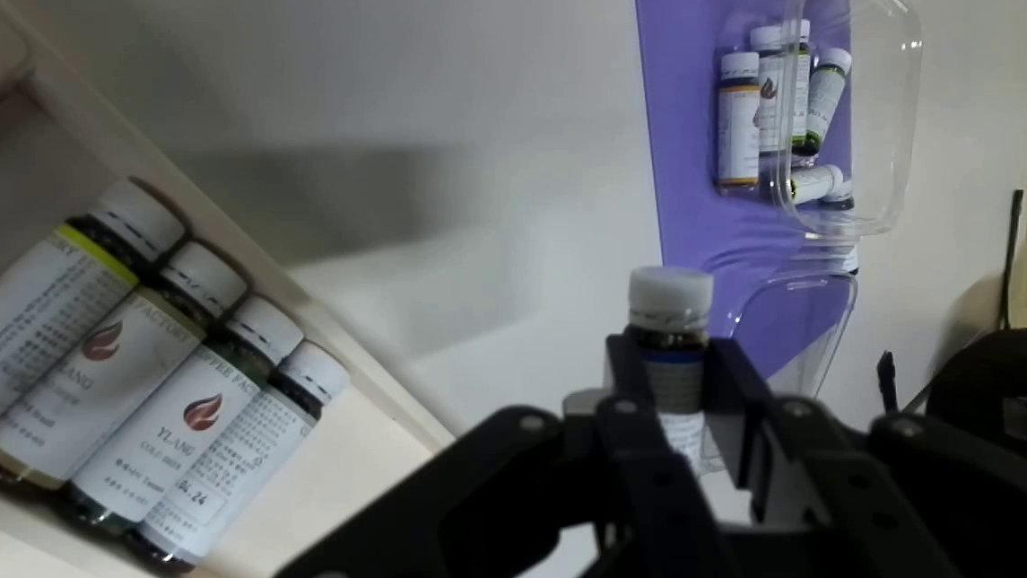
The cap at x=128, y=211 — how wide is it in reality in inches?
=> 0.5
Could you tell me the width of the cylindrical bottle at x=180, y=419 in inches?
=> 0.9
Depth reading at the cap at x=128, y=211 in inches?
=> 7.2
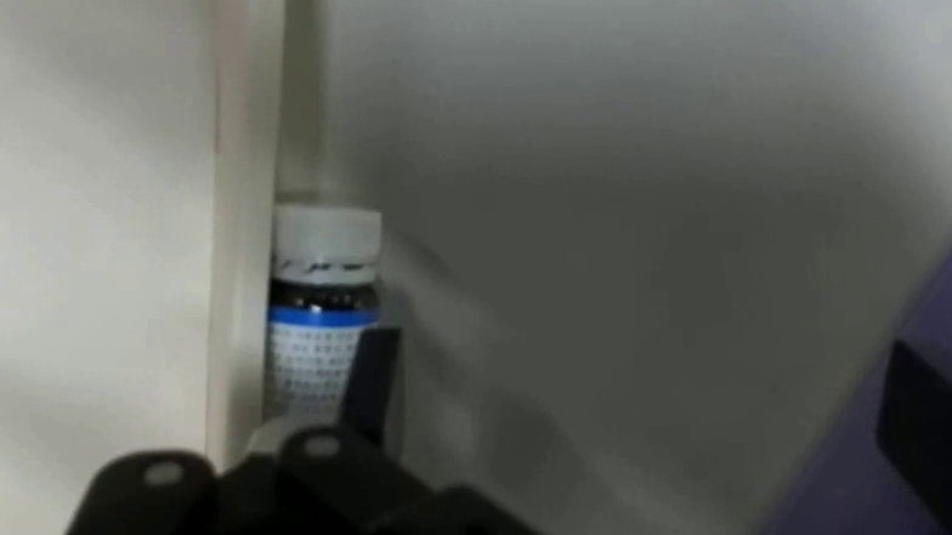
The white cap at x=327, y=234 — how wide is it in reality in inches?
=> 0.8
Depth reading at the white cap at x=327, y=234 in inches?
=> 6.7
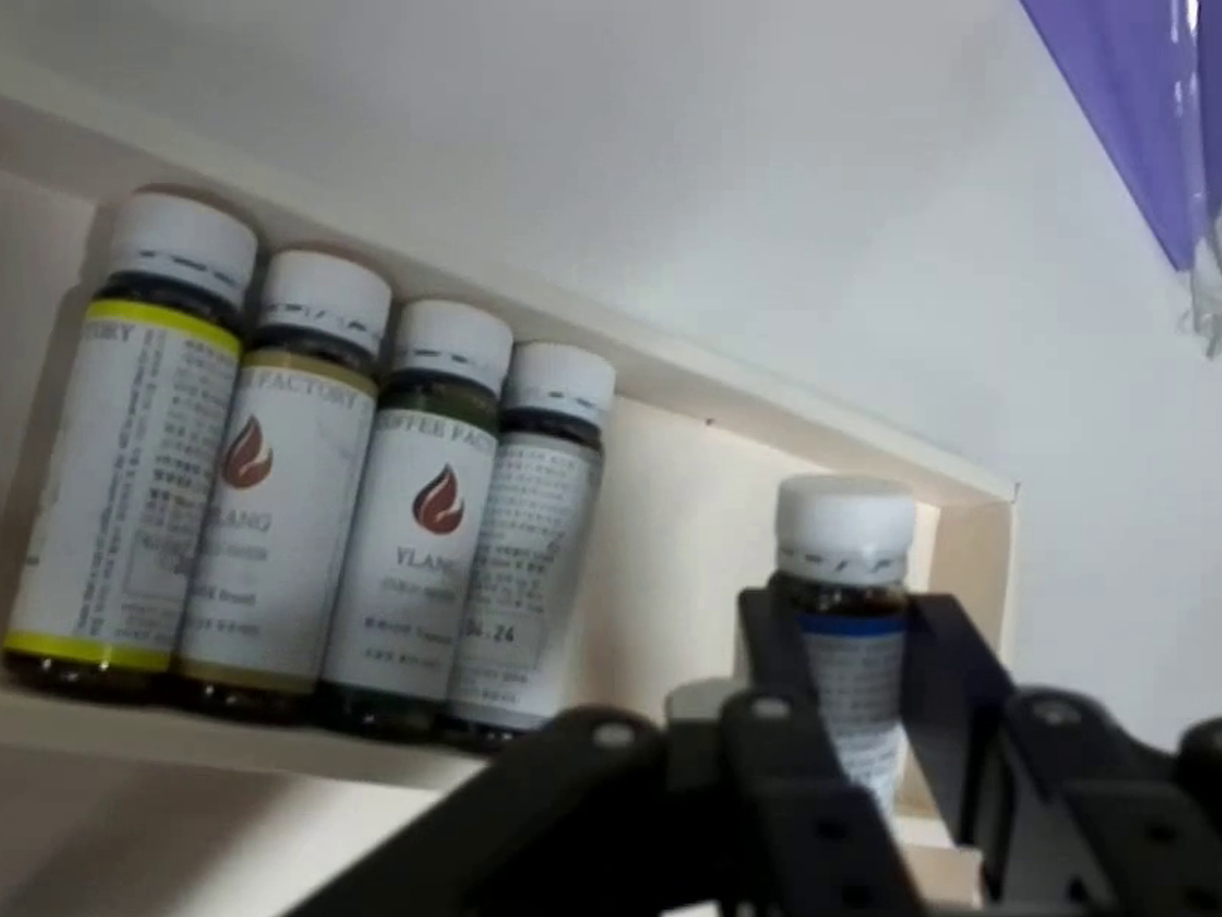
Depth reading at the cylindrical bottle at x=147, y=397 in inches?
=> 6.8
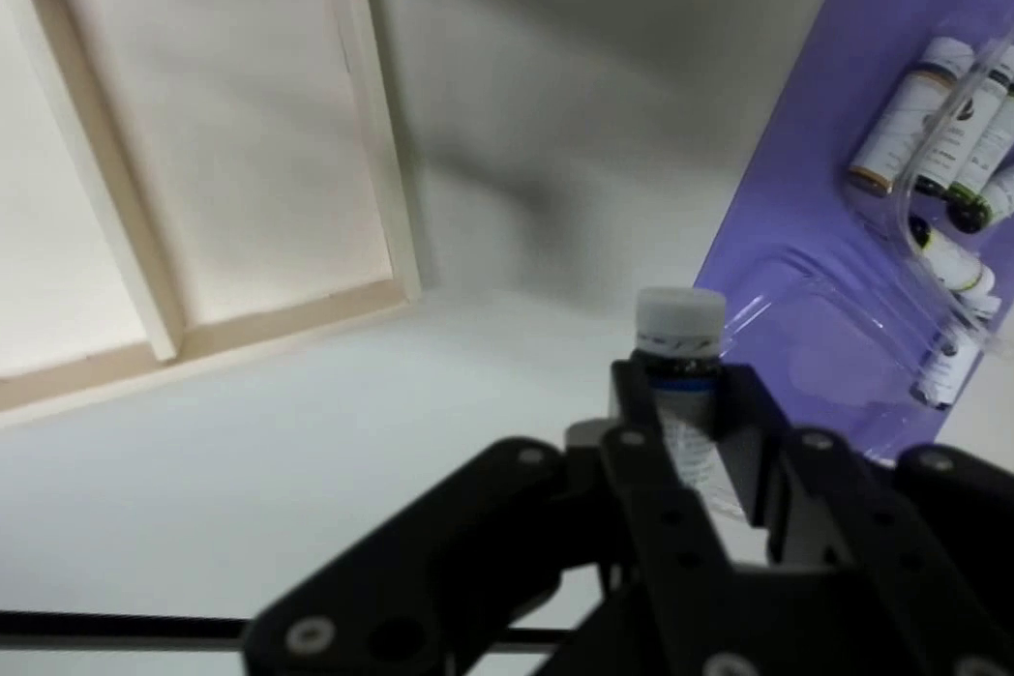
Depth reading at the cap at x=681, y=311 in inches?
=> 6.6
